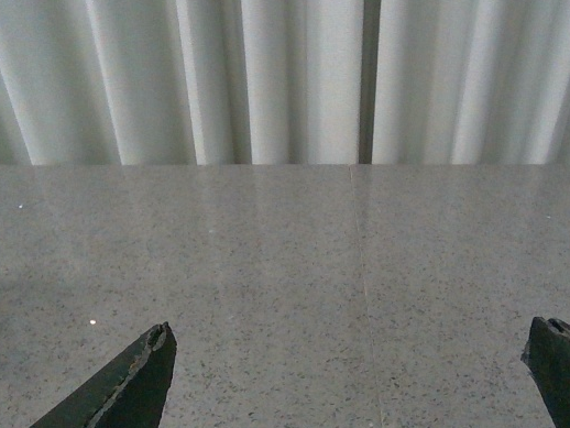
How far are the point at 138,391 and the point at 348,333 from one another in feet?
0.886

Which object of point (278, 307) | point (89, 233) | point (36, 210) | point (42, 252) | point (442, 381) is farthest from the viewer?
point (36, 210)

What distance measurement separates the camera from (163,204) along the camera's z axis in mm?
554

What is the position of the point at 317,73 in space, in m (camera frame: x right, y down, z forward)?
(0.046, -0.196, 0.618)

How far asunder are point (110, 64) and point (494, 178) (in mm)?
546

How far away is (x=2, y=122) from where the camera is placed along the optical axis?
0.691 metres

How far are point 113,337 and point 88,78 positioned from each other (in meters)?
0.454

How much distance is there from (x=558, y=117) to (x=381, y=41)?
0.282m

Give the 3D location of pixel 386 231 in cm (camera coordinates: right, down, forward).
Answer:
(11.1, 1.9, 47.5)

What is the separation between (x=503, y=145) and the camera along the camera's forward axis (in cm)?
66.6

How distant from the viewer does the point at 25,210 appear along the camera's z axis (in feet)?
1.797

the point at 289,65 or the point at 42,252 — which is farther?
the point at 289,65

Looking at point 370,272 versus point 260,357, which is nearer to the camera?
point 260,357

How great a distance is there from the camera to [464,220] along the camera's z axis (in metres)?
0.493

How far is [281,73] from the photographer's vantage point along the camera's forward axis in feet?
2.029

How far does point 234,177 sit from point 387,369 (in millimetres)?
393

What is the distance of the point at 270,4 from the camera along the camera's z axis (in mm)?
574

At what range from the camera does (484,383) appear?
28.4cm

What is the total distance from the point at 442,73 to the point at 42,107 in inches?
22.50

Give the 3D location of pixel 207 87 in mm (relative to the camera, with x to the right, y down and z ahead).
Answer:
(-108, -177, 627)

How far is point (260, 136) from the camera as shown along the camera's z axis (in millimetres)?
655

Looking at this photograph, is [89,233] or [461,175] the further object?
[461,175]

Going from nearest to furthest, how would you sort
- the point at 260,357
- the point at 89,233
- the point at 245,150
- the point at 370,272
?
1. the point at 260,357
2. the point at 370,272
3. the point at 89,233
4. the point at 245,150
